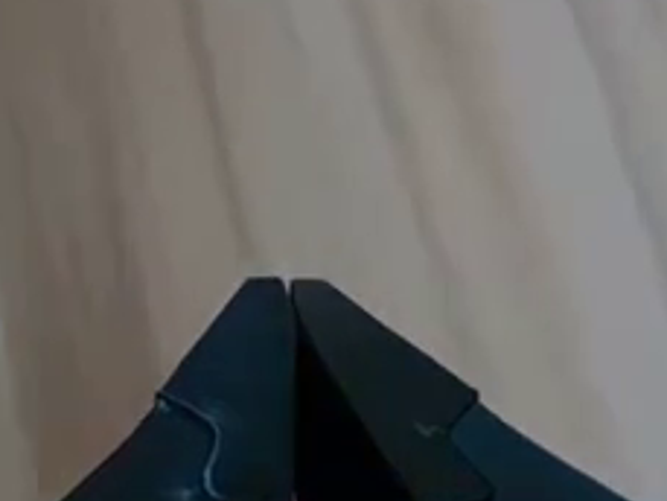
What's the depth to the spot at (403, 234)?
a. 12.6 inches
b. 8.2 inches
b.
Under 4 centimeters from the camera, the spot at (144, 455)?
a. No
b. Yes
a.
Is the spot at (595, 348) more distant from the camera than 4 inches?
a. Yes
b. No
a.
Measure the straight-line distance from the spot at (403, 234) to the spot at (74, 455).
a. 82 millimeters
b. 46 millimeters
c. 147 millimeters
a.
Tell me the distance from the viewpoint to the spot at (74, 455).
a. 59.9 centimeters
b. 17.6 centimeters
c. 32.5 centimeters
b.
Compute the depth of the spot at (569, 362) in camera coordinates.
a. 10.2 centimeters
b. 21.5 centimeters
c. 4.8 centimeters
b.
